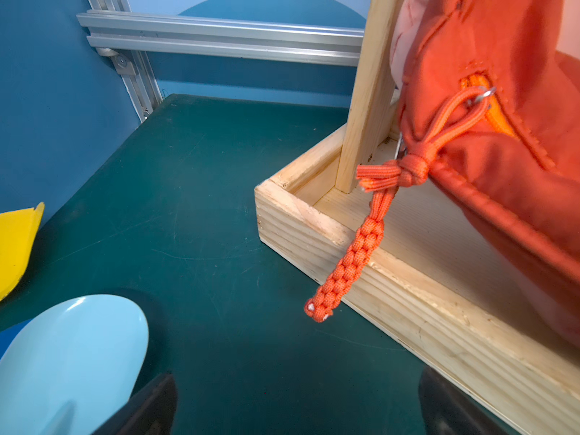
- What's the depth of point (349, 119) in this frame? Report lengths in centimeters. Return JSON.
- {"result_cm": 18.9}
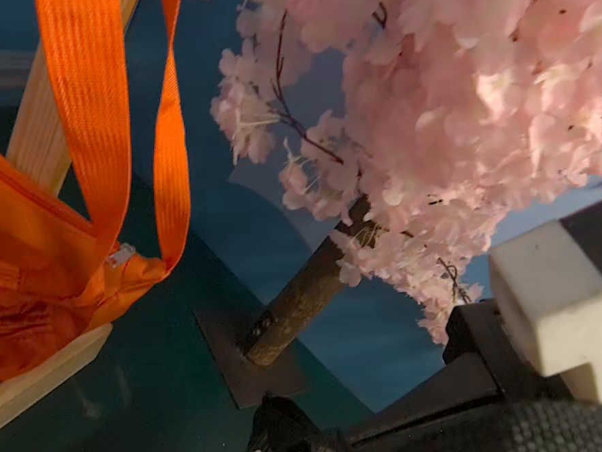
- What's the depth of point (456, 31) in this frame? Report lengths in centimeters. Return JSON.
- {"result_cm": 29.1}
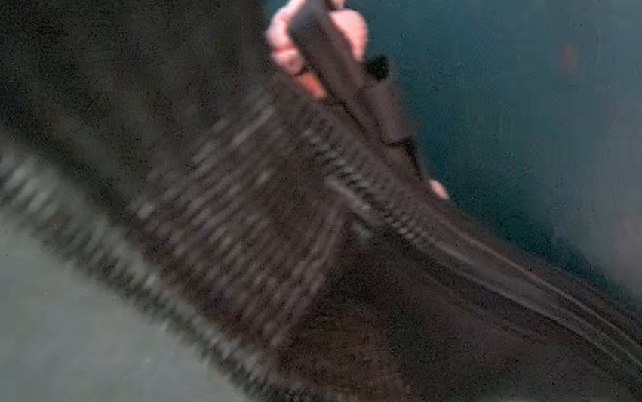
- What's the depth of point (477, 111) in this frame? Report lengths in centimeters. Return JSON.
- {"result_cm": 15.5}
